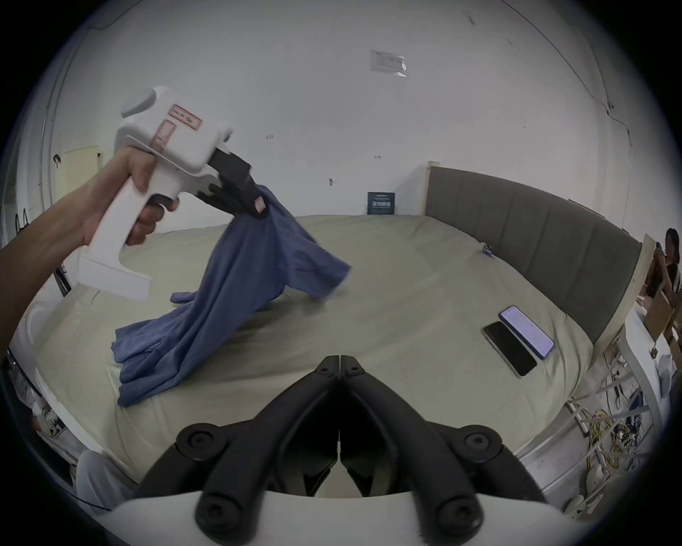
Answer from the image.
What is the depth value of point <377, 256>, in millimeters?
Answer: 621 mm from the camera.
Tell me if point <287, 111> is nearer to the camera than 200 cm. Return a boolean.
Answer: true
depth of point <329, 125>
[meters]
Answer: Roughly 0.878 m.
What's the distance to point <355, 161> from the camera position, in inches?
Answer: Somewhere near 39.0 in.
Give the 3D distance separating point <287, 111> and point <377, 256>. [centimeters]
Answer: The distance is about 91.9 cm.
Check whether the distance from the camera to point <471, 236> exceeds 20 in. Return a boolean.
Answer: true
